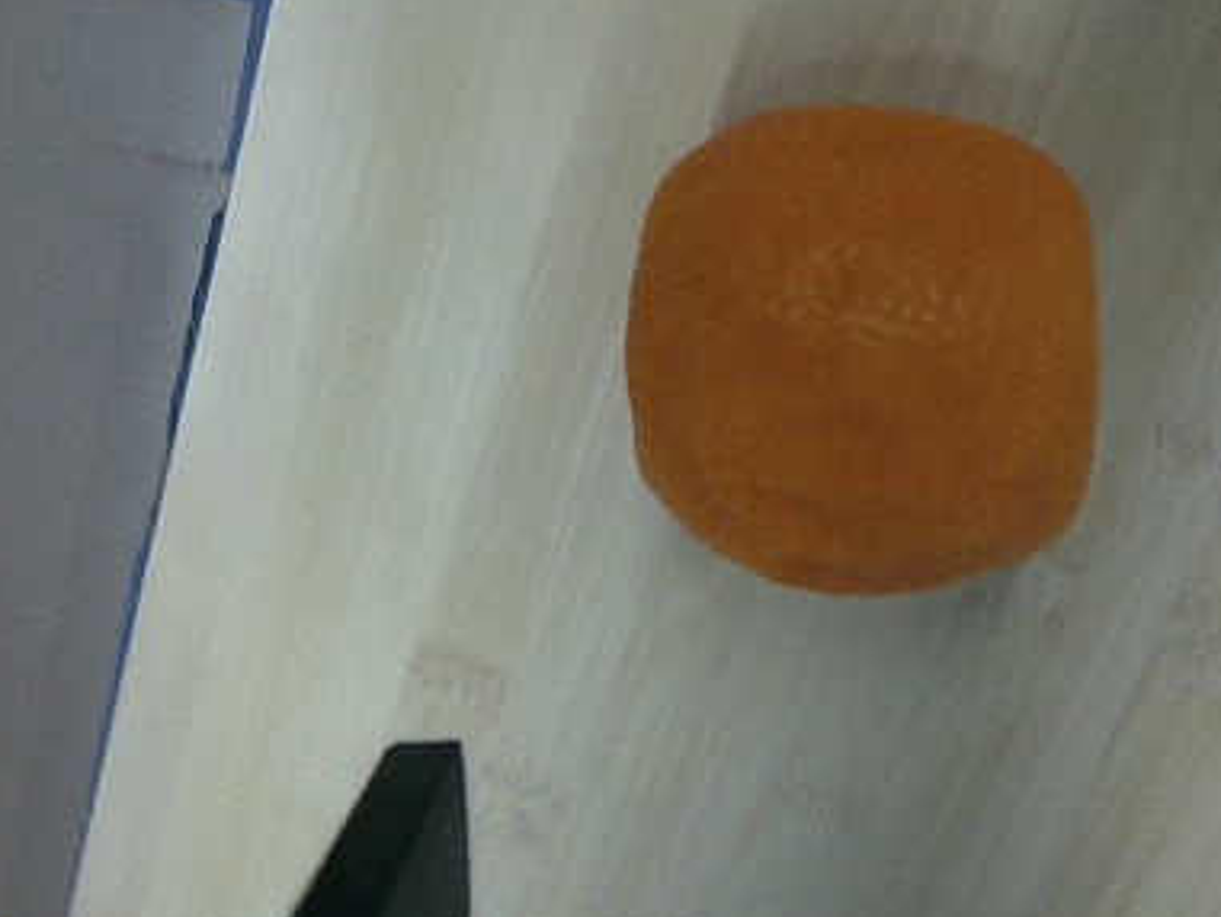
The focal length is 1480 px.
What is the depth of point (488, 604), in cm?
26.7
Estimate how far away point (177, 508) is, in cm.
26.3
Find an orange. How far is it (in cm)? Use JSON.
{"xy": [863, 283], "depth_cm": 18.8}
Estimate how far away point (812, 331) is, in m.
0.187
